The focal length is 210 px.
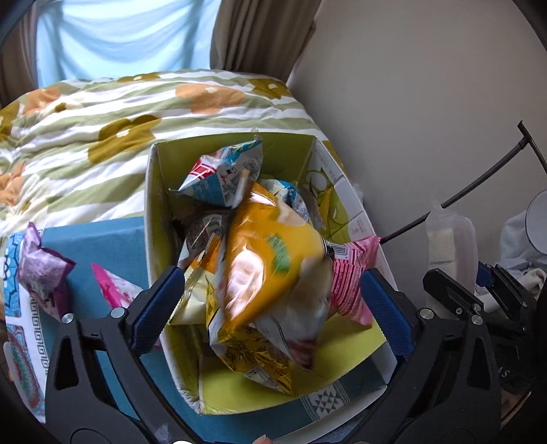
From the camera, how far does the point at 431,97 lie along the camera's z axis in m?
0.447

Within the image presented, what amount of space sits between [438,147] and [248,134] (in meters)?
0.578

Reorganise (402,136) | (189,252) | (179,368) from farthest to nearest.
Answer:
(402,136) → (189,252) → (179,368)

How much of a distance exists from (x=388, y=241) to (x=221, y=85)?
0.984 m

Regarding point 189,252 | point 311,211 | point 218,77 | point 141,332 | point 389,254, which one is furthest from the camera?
point 218,77

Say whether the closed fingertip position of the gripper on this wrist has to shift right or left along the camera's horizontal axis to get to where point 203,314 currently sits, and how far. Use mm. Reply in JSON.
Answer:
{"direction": "left", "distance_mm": 62}

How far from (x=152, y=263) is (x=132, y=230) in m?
0.167

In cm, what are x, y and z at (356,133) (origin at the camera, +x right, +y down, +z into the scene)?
(35.0, -31.6, 79.1)

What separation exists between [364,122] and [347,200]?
62.4 centimetres

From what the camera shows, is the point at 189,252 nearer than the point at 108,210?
Yes

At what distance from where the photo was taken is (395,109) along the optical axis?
1.952 ft

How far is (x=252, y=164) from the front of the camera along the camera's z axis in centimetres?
24.9

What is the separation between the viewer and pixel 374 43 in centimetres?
57.1

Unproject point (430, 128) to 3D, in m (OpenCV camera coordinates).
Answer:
(0.491, -0.250, 0.483)

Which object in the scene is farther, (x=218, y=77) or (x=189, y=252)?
(x=218, y=77)

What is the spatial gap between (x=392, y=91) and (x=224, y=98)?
0.655 m

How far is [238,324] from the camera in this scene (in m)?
0.114

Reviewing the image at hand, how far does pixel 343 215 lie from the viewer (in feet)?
0.949

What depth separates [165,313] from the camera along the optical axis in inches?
3.23

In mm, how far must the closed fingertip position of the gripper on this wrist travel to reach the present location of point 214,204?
142

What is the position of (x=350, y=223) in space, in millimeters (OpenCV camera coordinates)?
(108, 19, 277)

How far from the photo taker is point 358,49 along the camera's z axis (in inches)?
25.76

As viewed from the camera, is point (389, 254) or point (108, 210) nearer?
point (108, 210)

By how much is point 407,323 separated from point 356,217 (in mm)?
220

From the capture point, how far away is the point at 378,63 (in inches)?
23.25

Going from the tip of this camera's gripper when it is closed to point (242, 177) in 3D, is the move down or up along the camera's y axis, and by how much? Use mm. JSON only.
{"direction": "up", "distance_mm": 72}

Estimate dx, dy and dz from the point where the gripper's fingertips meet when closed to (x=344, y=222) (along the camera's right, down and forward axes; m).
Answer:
(0.102, -0.017, 0.156)
